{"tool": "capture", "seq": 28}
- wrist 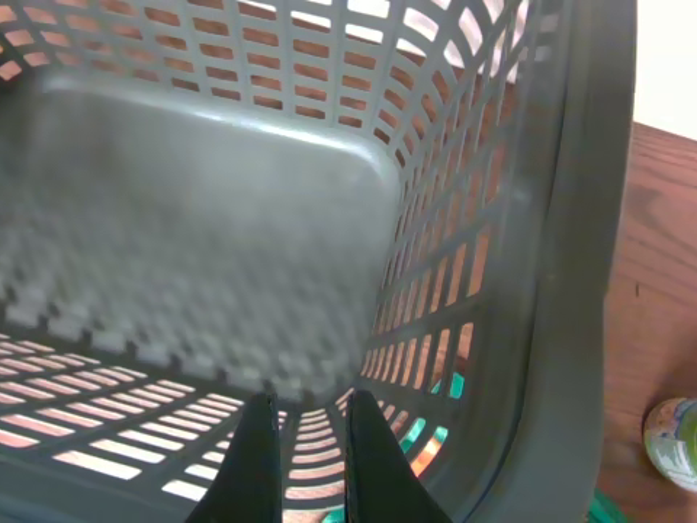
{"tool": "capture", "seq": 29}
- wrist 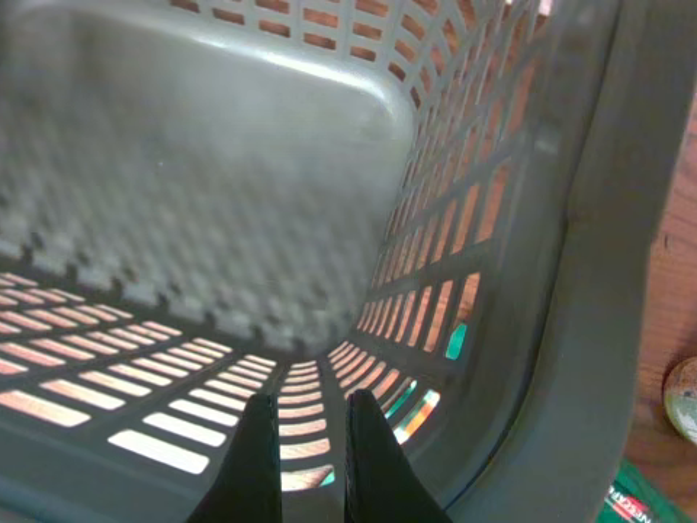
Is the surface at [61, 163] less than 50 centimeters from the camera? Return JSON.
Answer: {"answer": true}
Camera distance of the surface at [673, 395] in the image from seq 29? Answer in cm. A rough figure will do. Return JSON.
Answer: {"answer_cm": 36}
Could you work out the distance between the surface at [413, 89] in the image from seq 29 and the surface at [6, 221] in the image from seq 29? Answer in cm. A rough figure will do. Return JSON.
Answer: {"answer_cm": 31}
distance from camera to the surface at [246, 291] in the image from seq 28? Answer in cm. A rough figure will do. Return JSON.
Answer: {"answer_cm": 36}
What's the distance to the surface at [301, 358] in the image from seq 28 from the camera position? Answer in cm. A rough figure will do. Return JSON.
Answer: {"answer_cm": 35}
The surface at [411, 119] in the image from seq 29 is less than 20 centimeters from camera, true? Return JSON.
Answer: {"answer": false}
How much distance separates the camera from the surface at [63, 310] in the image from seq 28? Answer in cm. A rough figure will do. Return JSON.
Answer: {"answer_cm": 35}
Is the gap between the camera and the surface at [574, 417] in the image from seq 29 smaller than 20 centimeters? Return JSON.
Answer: {"answer": true}
